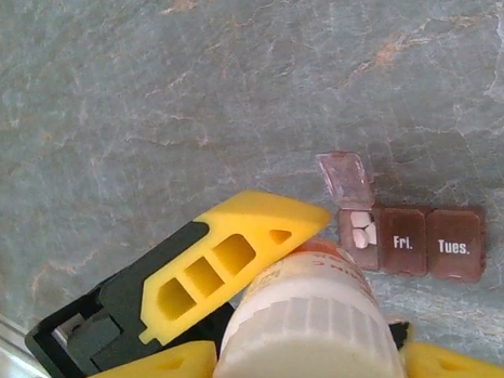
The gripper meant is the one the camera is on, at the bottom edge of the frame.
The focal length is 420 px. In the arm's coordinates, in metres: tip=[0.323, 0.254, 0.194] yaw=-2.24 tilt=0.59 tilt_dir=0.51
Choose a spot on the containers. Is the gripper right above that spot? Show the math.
Containers: pixel (427, 243)
Where the gripper would land: (314, 363)
Offset right in the picture ~ -0.020 m (measured parallel to the ground, though from here the point appears right of the landing spot)
Offset up in the picture ~ -0.020 m (measured parallel to the ground, though from here the point appears above the landing spot)
Picture right, in the arm's axes = (cos(yaw), sin(yaw)) = (cos(-2.24), sin(-2.24)) = (-0.620, -0.784)
Picture up, in the arm's axes = (-sin(yaw), cos(yaw)) = (0.784, -0.620)
Move = offset right * picture right + offset up * picture up = -0.020 * (-0.620, -0.784) + (-0.020) * (0.784, -0.620) = (-0.003, 0.028) m
Target = tip + move = (0.323, 0.254) + (-0.003, 0.028) = (0.320, 0.282) m
Length of the move = sqrt((-0.003)**2 + 0.028**2) = 0.028 m
Lined up (within 0.02 m)? 0.028 >= 0.02, so no
